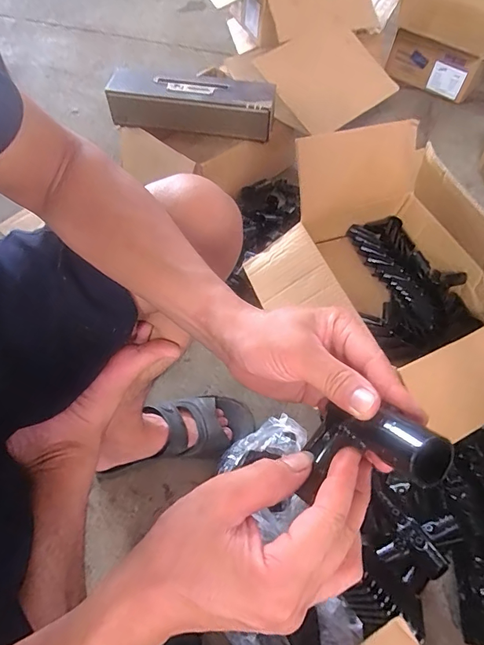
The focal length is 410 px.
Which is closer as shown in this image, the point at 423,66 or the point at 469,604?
the point at 469,604

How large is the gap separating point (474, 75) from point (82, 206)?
4.417ft

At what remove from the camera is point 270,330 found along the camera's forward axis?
0.293m

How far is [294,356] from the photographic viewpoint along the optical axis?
0.280 meters

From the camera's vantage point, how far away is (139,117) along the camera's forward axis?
0.995 meters

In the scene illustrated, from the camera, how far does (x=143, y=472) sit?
2.314ft

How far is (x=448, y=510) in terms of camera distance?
2.113 ft

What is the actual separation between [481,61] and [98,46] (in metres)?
1.355

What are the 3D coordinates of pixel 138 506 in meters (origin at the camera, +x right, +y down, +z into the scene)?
(-0.173, 0.307, 0.686)

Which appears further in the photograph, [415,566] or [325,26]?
[325,26]

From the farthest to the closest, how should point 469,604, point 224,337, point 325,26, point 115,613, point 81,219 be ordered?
point 325,26
point 469,604
point 81,219
point 224,337
point 115,613

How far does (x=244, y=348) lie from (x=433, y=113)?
4.641 ft

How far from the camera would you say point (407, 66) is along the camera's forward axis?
1.322 m

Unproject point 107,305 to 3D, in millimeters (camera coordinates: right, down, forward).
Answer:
(-148, -18, 451)

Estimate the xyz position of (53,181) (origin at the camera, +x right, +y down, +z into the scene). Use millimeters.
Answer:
(-163, -122, 356)

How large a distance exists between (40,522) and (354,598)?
44.5 centimetres

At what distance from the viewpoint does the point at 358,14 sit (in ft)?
3.586

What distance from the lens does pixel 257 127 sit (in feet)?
3.177

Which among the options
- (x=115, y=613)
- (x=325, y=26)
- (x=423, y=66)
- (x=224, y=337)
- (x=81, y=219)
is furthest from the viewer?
(x=423, y=66)

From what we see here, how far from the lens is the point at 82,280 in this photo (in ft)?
1.462

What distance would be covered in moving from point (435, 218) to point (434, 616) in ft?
2.216

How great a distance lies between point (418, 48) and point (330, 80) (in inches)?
16.26

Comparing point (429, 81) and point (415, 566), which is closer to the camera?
point (415, 566)
